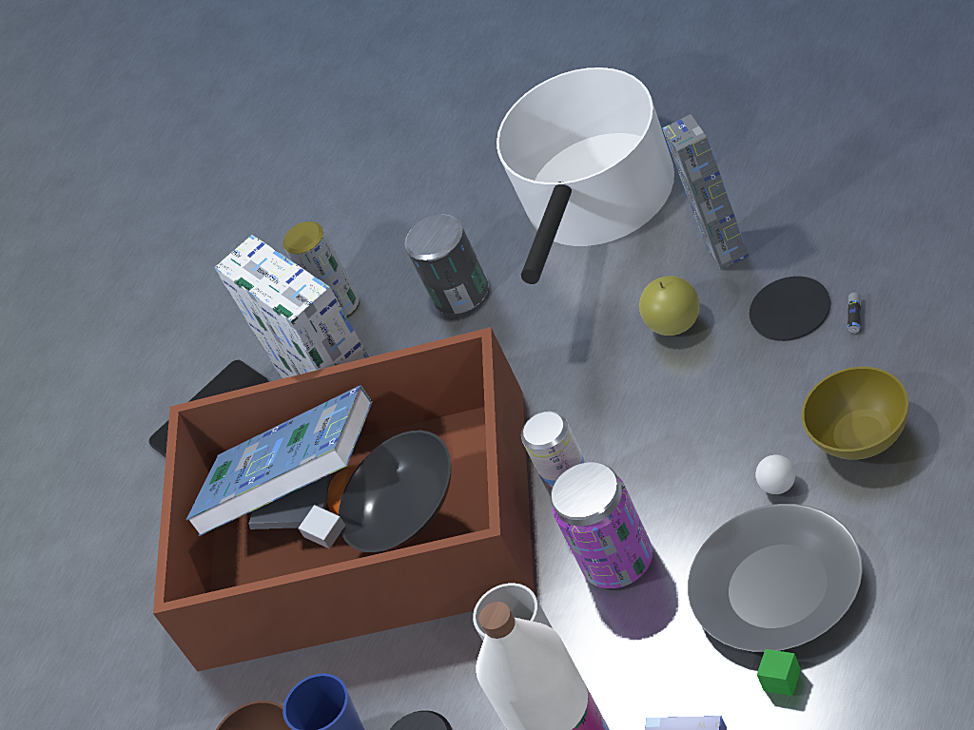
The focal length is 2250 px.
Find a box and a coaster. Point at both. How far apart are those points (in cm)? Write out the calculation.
Box: pixel (706, 191), depth ≈ 259.4 cm
Coaster: pixel (789, 308), depth ≈ 260.7 cm
Gap across the image ≈ 16.7 cm
Depth gap = 260.7 - 259.4 = 1.3 cm
Distance = √(gap across the image² + depth gap²) = √(16.7² + 1.3²) = 16.8 cm
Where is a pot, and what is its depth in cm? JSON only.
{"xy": [580, 144], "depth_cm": 290.0}
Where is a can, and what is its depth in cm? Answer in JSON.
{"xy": [321, 261], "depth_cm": 276.4}
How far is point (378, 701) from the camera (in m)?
2.440
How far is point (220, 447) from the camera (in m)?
2.702
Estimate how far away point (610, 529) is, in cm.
235.7
